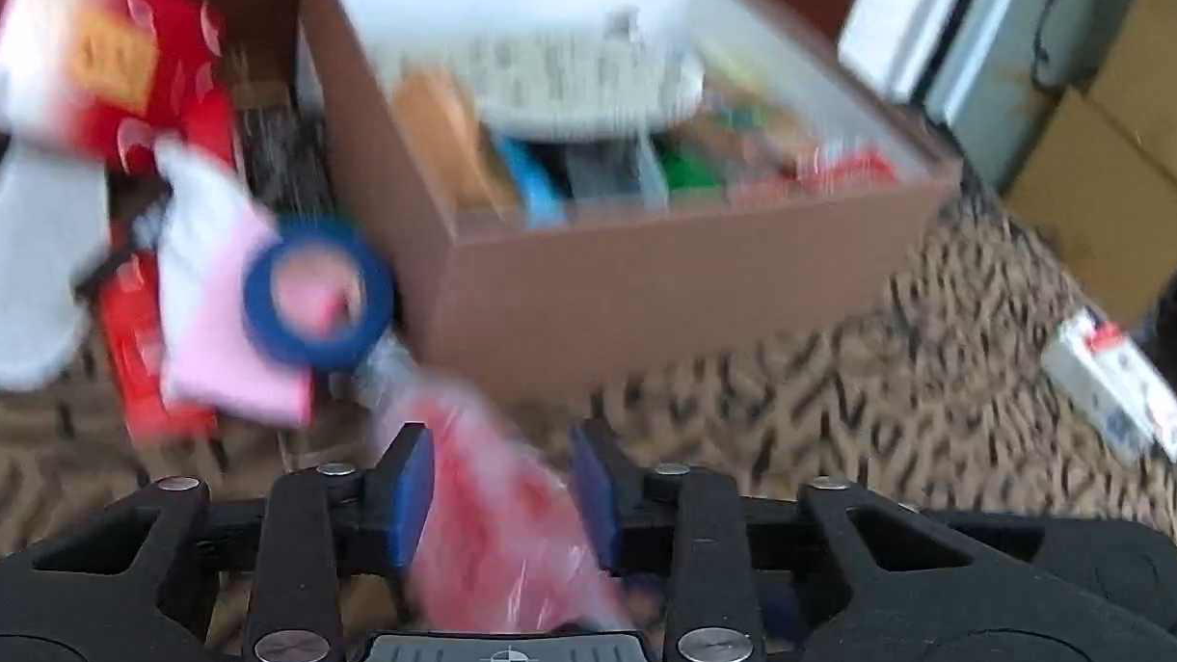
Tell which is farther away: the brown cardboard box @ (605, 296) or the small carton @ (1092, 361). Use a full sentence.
Checking the brown cardboard box @ (605, 296) against the small carton @ (1092, 361), the farther from the camera turns out to be the small carton.

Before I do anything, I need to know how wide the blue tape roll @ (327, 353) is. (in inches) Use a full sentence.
To grasp the blue tape roll @ (327, 353), the gripper must open about 2.2 inches.

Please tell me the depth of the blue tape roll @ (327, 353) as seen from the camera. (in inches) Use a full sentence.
Along the camera's viewing axis, the blue tape roll @ (327, 353) is 9.9 inches out.

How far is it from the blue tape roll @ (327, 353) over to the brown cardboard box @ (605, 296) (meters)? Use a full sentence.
A straight line from the blue tape roll @ (327, 353) to the brown cardboard box @ (605, 296) would be 0.106 meters long.

